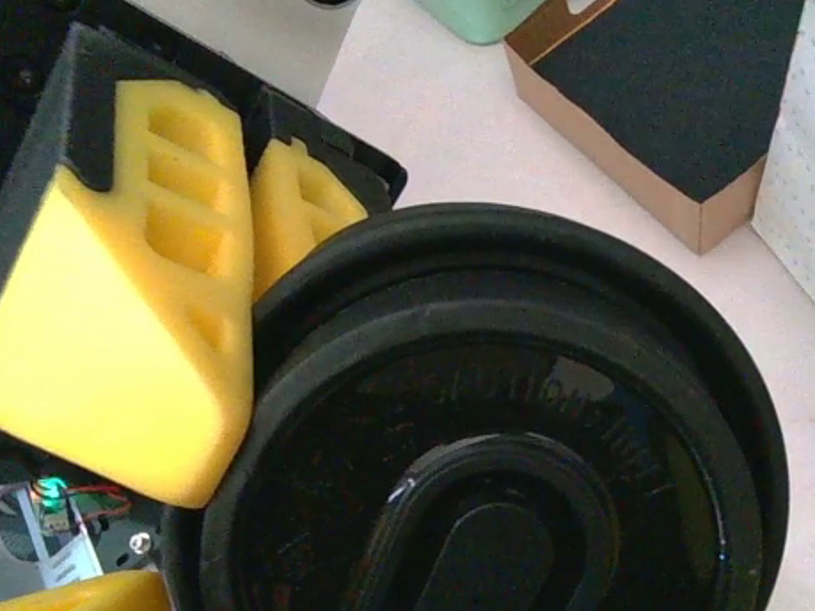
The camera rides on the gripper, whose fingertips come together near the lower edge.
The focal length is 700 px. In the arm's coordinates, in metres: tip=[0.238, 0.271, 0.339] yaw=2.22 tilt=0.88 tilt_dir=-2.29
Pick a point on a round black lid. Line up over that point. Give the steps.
Round black lid: at (492, 519)
Spot straight below the gripper: (498, 608)
Gap right in the image ≈ 0.003 m
Gap up in the image ≈ 0.009 m
Image right, in the arm's axes = (cos(yaw), sin(yaw)) = (cos(2.22), sin(2.22)) = (-0.605, 0.797)
Image up, in the arm's axes = (-sin(yaw), cos(yaw)) = (-0.797, -0.605)
Move = gap right × image right + gap up × image up = 0.003 × (-0.605, 0.797) + 0.009 × (-0.797, -0.605) = (-0.009, -0.003) m
New position = tip + move = (0.238, 0.271) + (-0.009, -0.003) = (0.229, 0.268) m
Length of the move = √((-0.009)² + (-0.003)²) = 0.009 m
Lined up before moving (within 0.02 m)? 0.009 < 0.02, so yes
